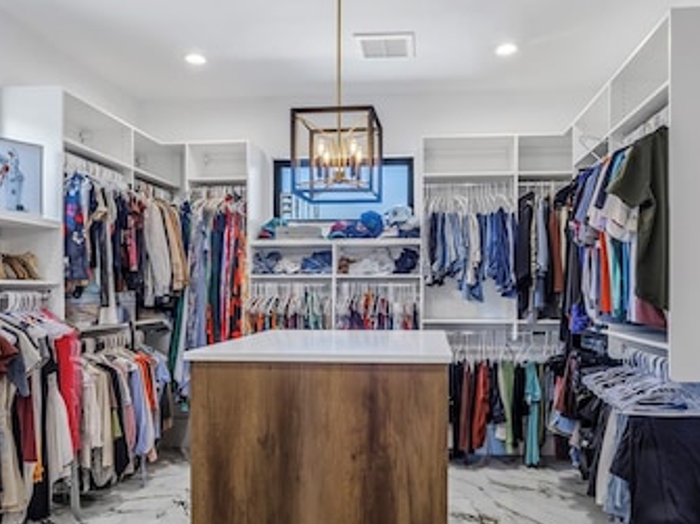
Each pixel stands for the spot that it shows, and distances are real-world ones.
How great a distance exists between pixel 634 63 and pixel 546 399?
223 centimetres

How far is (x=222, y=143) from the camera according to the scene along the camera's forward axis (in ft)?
16.1

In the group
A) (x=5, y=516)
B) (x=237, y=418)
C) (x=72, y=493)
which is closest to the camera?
(x=237, y=418)

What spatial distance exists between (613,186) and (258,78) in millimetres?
2944

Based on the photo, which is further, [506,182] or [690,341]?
[506,182]

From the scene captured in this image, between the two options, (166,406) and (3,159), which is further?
(166,406)

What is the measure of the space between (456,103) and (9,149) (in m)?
3.12

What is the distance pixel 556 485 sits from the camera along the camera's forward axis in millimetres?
3925

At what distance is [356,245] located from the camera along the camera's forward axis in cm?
483

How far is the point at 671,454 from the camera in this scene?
7.93 feet

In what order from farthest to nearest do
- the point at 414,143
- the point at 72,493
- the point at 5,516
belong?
the point at 414,143 > the point at 72,493 > the point at 5,516

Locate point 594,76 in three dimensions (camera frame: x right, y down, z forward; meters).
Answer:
(1.76, -1.31, 4.64)

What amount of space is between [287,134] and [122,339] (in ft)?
6.79

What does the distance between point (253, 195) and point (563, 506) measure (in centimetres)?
303

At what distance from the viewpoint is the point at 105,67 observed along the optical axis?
463 cm

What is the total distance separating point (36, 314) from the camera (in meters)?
3.30

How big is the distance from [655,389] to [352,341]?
134 cm

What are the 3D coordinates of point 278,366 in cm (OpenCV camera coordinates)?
(-25, 38, 223)

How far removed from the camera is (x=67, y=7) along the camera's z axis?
12.1 ft

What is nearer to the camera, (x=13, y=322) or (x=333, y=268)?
(x=13, y=322)

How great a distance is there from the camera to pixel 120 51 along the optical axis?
431cm

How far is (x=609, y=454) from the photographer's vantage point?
2858 mm

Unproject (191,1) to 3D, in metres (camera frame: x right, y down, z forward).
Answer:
(-0.84, -1.38, 3.59)
